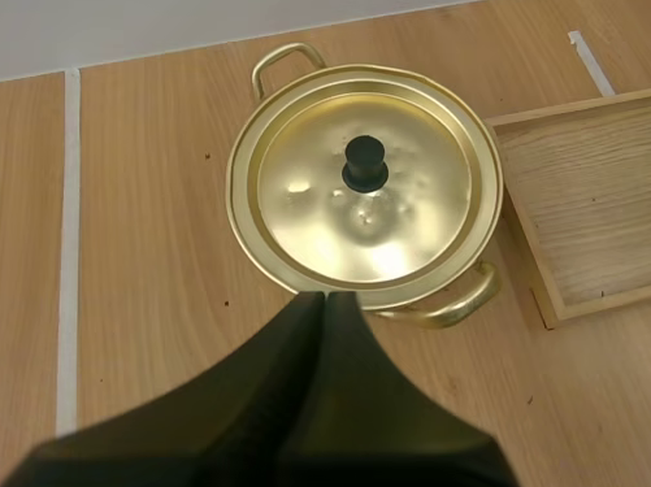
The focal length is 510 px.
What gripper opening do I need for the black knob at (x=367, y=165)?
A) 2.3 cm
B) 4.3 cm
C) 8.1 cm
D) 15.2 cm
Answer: A) 2.3 cm
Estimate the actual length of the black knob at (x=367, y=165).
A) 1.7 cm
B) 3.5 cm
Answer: B) 3.5 cm
